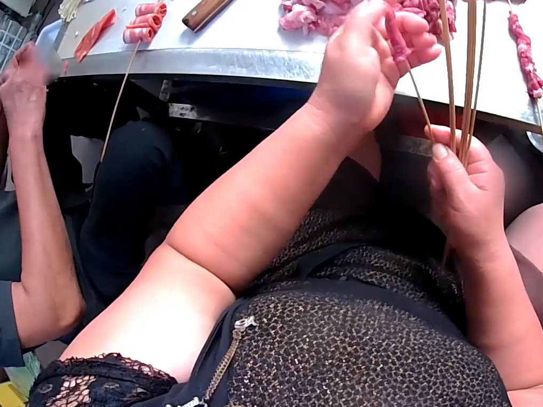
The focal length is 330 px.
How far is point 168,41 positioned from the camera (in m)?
0.403

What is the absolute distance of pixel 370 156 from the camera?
51.6 centimetres

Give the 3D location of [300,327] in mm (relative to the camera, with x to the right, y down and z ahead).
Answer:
(17, 85, 212)

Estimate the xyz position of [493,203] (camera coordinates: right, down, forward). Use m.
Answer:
(0.195, 0.002, 0.243)

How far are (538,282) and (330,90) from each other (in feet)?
1.065

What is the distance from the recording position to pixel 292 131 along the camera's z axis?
0.262 meters

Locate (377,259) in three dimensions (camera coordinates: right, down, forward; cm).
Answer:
(12.8, 6.9, 38.2)

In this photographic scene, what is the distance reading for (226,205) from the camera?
0.277 meters

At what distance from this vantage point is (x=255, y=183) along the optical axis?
0.882ft

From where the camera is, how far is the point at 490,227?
0.798 ft

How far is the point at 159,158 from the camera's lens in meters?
0.451

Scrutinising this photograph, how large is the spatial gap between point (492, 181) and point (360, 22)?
18.4 centimetres

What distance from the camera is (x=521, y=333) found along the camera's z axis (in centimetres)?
23.5

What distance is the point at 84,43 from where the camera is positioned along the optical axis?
0.461 meters
